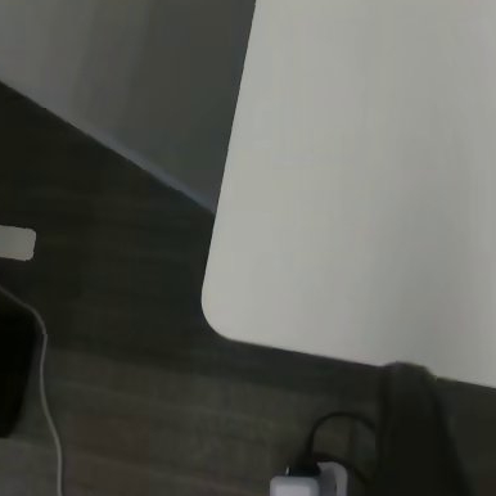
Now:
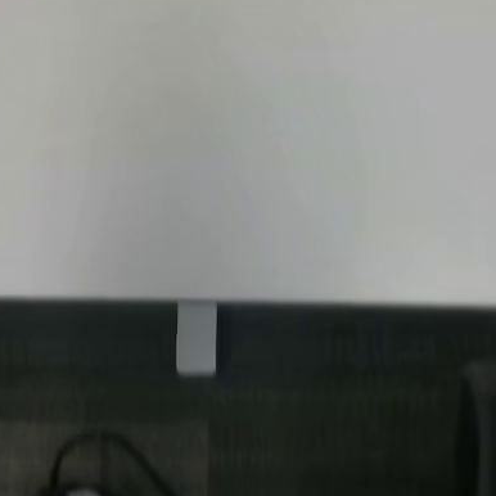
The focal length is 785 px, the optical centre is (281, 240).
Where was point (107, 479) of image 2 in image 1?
[353, 456]
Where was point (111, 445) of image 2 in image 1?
[359, 425]
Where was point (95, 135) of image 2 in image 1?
[410, 210]
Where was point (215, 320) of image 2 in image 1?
hidden
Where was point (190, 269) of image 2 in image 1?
[487, 346]
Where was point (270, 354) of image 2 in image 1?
out of view
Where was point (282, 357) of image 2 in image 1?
out of view
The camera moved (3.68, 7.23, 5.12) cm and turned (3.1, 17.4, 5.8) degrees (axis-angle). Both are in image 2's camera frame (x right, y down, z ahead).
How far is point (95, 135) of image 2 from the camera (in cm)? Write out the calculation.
Match in image 1: (410, 210)
Lens distortion: small
Corrected for the turn = (410, 210) rotated by (-3.1, -17.4, -5.8) degrees = (169, 252)
Parallax in y = 252 - 135 = 117 px
Pixels from centre = 252 - 240 = 12 px
Depth = (focal length * move down - pixels from centre * move ahead) / parallax = (785 * 7.23 - 12 * 5.12) / 117 = (5675.55 - 61.44) / 117 = 5614.11 / 117 = 48.0 cm
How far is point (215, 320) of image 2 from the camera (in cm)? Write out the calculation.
Match in image 1: hidden, so can't triangulate
Estimated depth: about 134.8 cm
